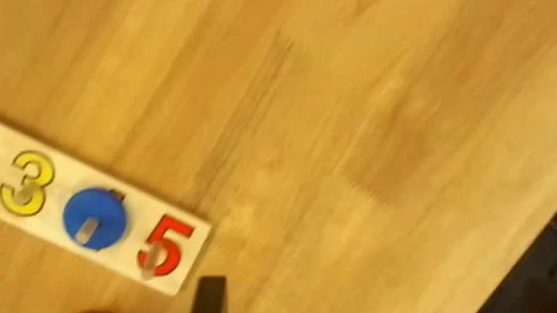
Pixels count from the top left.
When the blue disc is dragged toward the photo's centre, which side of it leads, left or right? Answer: Right
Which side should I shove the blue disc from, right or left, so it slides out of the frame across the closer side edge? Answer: Right
